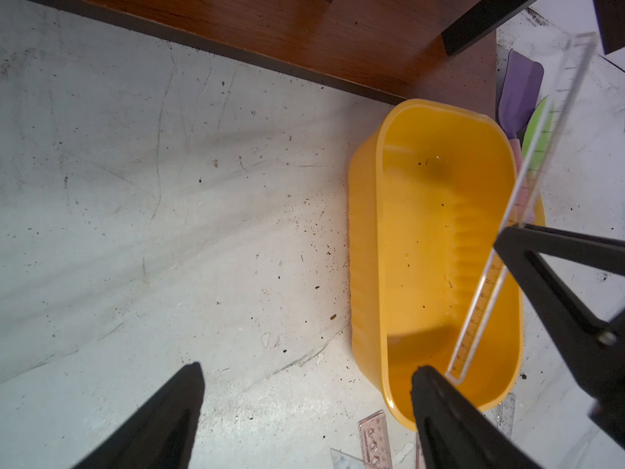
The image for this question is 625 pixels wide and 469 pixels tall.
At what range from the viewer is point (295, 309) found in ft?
0.774

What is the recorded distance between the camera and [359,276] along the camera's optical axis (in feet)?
0.745

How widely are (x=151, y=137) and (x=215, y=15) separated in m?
0.099

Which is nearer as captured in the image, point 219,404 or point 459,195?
point 219,404

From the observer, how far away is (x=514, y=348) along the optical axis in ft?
0.833

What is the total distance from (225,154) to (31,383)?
19.1 centimetres

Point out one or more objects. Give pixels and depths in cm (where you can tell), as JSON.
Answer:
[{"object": "box", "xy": [365, 243], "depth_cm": 21.4}, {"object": "clear straight ruler", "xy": [482, 313]}]

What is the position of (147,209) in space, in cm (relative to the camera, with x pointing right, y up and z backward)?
(-12.1, 1.7, -19.2)

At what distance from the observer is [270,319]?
0.744 feet

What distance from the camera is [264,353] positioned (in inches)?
8.85

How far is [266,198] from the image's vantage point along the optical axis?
0.227 metres

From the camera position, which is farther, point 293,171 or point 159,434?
point 293,171

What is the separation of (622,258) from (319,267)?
0.184 m

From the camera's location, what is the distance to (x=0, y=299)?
0.162 metres

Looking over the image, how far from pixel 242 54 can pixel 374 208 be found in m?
0.156

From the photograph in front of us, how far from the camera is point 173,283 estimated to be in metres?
0.199

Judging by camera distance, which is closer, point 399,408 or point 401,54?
point 399,408

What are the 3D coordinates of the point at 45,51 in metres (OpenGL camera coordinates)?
(-0.176, 0.114, -0.171)
